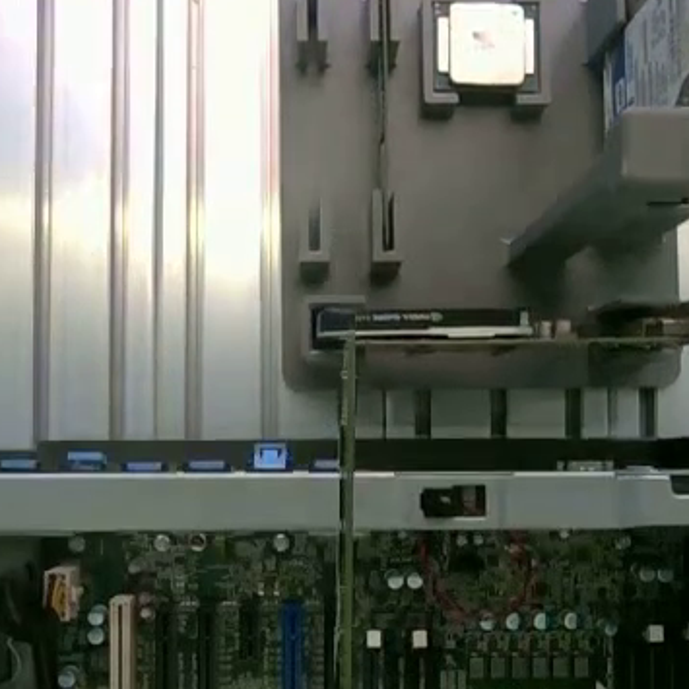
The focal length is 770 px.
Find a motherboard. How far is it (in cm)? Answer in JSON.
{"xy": [509, 649], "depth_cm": 37.7}
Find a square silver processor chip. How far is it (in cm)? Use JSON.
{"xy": [488, 47], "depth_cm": 38.4}
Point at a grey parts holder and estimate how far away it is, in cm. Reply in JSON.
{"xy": [422, 177], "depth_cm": 39.4}
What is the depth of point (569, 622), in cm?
37.1
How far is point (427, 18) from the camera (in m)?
0.387
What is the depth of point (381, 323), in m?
0.321
